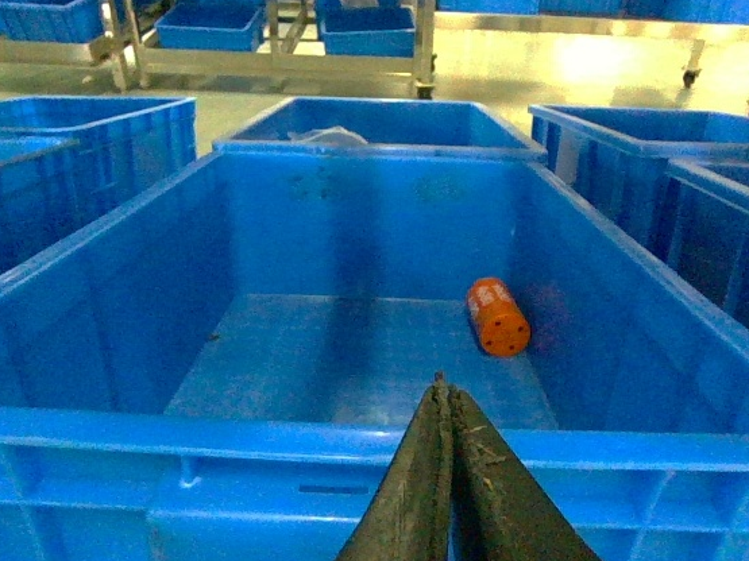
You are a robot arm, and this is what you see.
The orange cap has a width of 45 millimetres.
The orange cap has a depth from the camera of 477 millimetres.
